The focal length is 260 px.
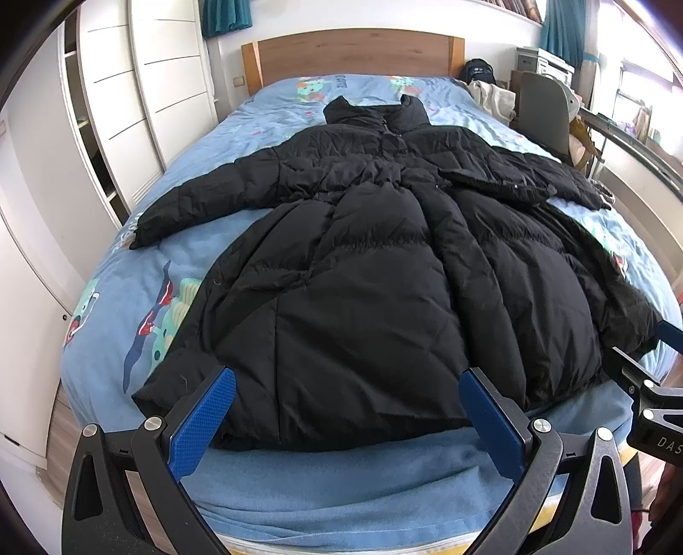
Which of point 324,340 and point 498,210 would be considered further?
point 498,210

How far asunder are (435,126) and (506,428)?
0.664 m

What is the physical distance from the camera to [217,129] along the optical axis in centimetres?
96.8

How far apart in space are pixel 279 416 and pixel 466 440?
18.3cm

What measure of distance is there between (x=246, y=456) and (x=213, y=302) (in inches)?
6.59

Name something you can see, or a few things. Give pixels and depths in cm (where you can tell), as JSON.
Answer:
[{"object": "long black puffer coat", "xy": [363, 265], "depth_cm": 24.5}, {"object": "wooden headboard", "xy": [354, 54]}, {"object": "blue cartoon-print bed", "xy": [128, 290], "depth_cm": 35.0}]

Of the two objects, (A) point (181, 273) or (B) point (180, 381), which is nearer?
(B) point (180, 381)

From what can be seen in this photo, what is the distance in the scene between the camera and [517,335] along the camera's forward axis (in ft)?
0.637

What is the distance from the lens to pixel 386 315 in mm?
207

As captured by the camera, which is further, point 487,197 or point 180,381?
point 487,197

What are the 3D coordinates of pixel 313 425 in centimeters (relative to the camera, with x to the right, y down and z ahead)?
(-2.4, 9.5, 16.9)

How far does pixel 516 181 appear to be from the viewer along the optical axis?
37.5cm

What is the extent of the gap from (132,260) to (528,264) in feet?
2.142

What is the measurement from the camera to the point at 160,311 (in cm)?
31.7

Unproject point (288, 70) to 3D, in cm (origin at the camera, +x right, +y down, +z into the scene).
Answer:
(-40.5, -153.9, 132.8)

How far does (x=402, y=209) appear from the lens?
0.282 m

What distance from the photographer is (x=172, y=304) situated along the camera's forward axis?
1.058 feet

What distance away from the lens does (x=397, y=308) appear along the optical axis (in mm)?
208
